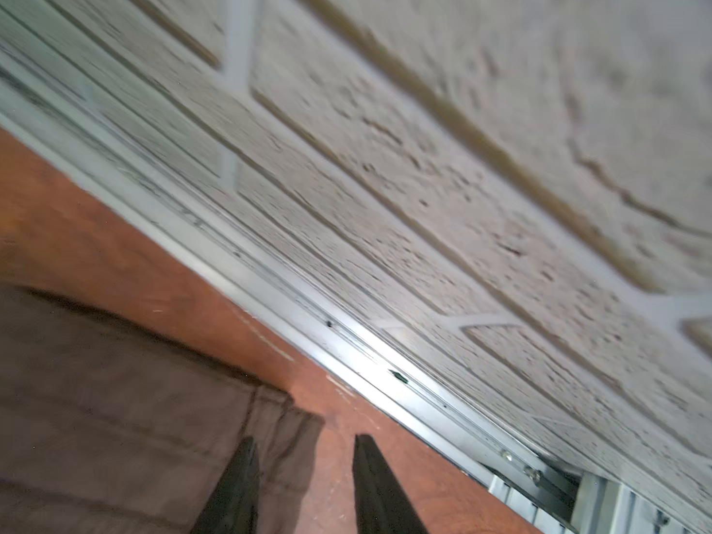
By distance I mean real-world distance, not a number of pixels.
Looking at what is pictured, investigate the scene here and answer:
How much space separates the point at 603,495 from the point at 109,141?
476 millimetres

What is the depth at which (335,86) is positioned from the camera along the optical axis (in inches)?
3.88

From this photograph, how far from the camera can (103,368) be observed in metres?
0.163

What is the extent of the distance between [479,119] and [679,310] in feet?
0.257

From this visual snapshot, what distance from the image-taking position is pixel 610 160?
0.081 m

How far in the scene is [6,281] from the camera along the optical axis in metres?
0.152

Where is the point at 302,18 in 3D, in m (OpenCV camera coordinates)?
(-0.015, -0.062, 0.086)

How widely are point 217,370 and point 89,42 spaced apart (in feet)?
0.574

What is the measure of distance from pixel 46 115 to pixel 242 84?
0.712ft

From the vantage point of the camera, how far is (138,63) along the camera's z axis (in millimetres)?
140

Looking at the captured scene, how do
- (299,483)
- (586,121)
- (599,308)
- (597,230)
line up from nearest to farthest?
(586,121) → (597,230) → (599,308) → (299,483)

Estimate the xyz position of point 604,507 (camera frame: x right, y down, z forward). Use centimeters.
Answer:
(19.7, 18.1, 29.6)

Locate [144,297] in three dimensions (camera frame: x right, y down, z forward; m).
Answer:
(-0.125, 0.017, 0.177)

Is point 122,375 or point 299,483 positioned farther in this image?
point 299,483

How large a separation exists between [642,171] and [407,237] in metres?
0.076

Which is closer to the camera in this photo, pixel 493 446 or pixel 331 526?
pixel 331 526

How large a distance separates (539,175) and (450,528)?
0.228 m

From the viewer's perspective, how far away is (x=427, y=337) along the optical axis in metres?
0.234

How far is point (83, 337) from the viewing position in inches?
6.35

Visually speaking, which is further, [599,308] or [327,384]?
[327,384]

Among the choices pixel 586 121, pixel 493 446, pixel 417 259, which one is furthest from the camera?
pixel 493 446

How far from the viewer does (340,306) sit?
0.906ft

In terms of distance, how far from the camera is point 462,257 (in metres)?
0.138
